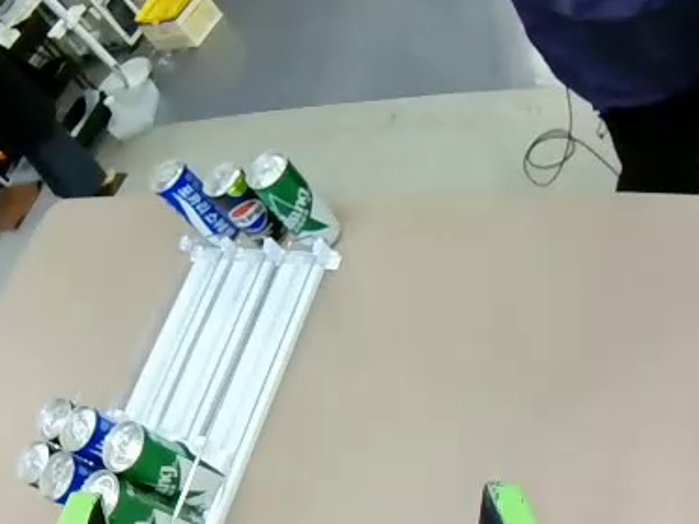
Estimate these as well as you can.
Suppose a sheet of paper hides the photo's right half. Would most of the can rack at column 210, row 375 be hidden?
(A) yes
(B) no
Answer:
(B) no
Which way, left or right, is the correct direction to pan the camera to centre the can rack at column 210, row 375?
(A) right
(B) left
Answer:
(B) left
